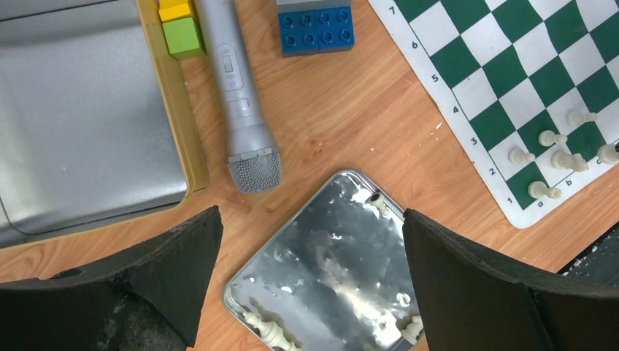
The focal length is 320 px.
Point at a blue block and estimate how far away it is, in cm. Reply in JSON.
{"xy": [333, 18], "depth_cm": 27.0}
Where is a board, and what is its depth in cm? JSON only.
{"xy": [512, 60], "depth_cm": 30.5}
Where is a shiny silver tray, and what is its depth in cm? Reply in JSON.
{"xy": [323, 281], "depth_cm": 31.7}
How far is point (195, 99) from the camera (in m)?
0.288
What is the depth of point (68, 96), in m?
0.276
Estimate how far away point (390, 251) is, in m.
0.318
